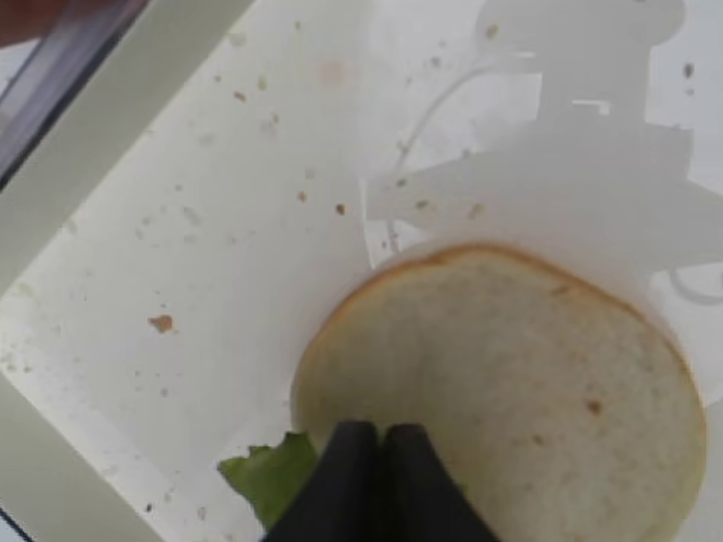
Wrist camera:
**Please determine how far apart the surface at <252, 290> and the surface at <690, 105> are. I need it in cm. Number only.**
11.1

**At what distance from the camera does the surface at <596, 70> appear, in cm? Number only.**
15.5

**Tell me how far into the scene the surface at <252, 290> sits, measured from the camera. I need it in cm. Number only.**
19.3

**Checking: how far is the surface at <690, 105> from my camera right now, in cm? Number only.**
15.2

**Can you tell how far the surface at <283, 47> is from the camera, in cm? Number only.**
17.1

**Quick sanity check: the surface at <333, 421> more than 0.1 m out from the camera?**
Yes.

